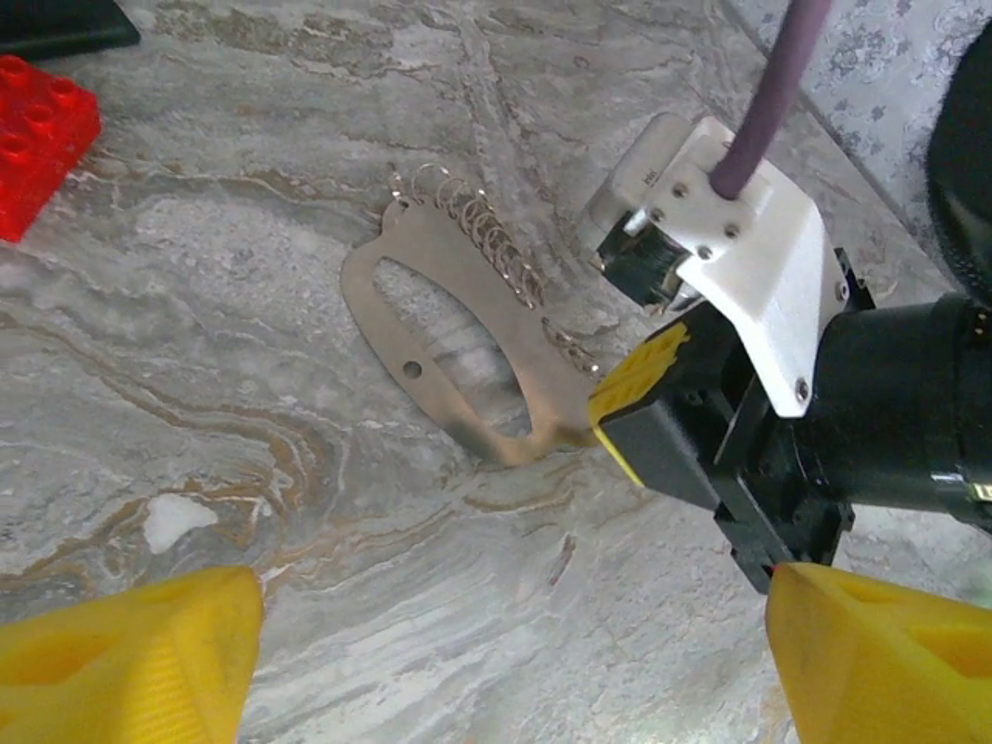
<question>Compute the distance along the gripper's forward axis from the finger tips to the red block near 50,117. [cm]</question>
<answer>Roughly 16.5 centimeters.</answer>
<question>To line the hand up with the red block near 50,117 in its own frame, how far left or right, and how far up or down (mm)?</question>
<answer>Left by 167 millimeters, then up by 61 millimeters.</answer>
